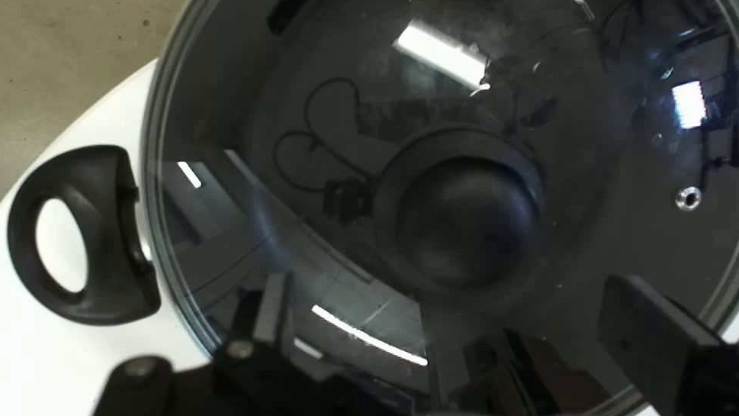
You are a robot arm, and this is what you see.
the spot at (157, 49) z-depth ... 103.3cm
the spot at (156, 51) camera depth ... 103.4cm
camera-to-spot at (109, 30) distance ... 103.0cm
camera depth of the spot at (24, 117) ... 106.4cm
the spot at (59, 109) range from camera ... 105.9cm
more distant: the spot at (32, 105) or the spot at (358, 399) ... the spot at (32, 105)
